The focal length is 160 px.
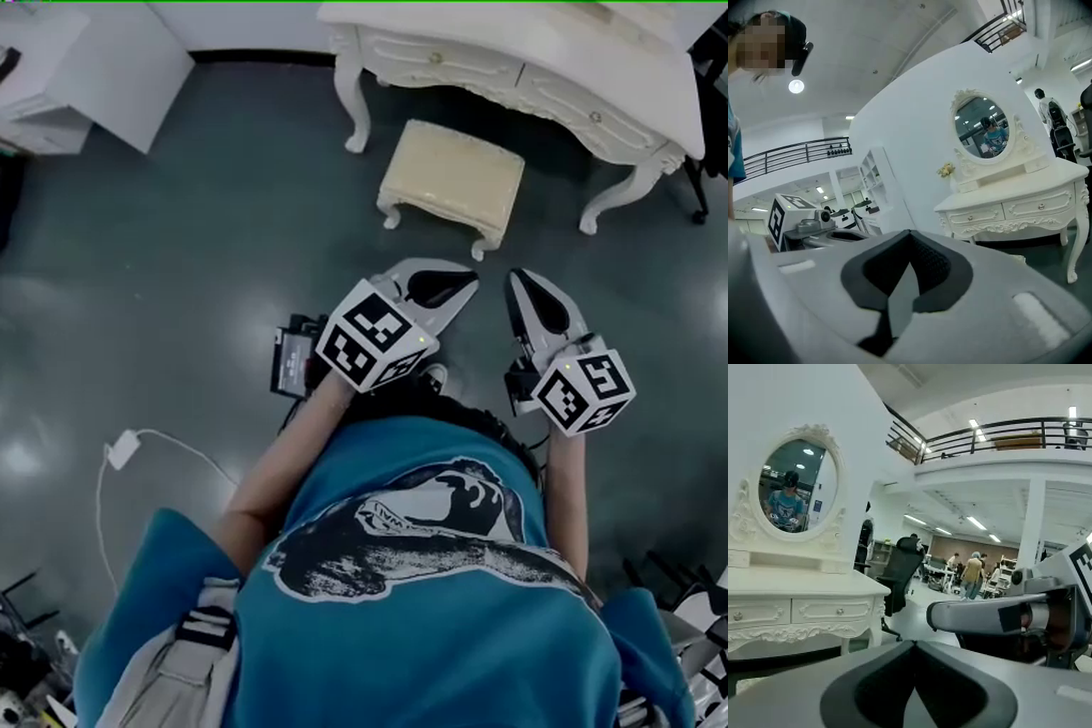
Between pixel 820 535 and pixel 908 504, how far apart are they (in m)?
4.253

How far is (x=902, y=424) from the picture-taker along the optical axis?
120.16 inches

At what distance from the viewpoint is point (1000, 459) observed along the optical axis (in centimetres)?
210.0

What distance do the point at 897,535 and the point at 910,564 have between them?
3207mm

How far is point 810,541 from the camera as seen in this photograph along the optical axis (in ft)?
2.851

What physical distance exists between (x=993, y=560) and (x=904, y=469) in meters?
4.118

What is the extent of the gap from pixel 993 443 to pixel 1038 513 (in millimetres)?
1664

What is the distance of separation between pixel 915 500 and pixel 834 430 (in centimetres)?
387.3

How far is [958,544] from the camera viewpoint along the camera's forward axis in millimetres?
5411

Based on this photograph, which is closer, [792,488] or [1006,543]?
[792,488]

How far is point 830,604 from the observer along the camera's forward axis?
2.044ft

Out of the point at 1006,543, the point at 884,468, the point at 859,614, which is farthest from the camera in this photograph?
the point at 1006,543

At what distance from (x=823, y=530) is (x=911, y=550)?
3.159 ft

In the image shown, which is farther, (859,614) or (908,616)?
(908,616)

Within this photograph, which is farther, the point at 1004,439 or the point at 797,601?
the point at 1004,439

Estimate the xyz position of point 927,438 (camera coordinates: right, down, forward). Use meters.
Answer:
(0.454, -2.861, 3.919)

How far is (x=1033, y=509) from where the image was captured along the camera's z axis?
177.5 cm

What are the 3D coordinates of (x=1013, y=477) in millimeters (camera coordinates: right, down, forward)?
(1437, -989, 1990)

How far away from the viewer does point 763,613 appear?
1.433 feet

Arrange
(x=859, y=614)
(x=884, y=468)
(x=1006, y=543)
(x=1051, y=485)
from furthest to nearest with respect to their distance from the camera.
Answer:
(x=1006, y=543)
(x=884, y=468)
(x=1051, y=485)
(x=859, y=614)

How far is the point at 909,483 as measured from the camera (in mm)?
3487

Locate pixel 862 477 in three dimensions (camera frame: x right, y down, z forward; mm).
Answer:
(-325, -472, 1063)

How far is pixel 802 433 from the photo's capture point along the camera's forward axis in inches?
28.44
